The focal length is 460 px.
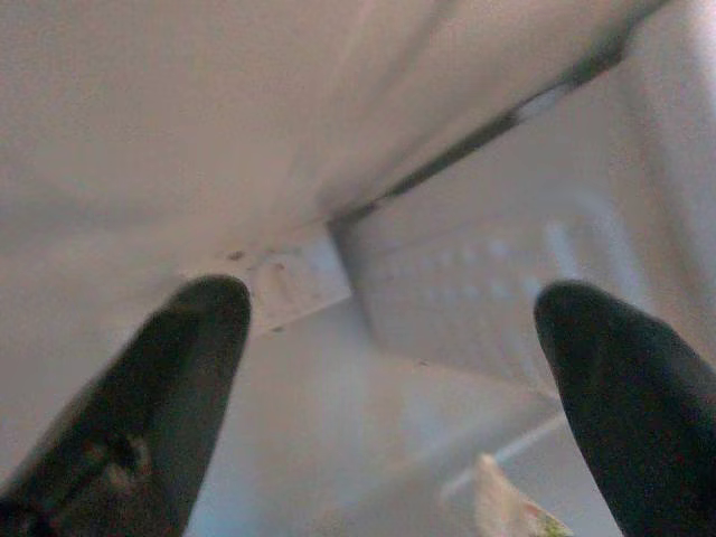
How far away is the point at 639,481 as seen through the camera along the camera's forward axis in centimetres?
6.7

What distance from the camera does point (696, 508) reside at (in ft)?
0.20

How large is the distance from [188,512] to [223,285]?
0.128 ft

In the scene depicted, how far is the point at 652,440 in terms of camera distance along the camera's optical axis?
0.06 m

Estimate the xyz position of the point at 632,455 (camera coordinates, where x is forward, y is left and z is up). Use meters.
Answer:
(0.068, -0.040, -0.028)

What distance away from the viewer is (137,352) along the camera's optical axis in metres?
0.07

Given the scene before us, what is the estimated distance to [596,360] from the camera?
0.252 ft

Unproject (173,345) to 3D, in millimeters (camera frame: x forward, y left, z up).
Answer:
(68, 28, -11)

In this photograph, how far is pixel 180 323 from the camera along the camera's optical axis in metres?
0.07

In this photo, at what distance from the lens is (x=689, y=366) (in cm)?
6.5

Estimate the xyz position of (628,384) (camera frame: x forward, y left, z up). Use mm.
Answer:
(68, -40, -17)

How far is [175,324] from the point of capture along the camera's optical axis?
7.2 centimetres

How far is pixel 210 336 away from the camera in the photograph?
76mm

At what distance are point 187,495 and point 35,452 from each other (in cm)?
2.2

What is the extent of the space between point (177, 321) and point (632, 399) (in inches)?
2.79

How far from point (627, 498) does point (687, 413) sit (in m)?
0.02
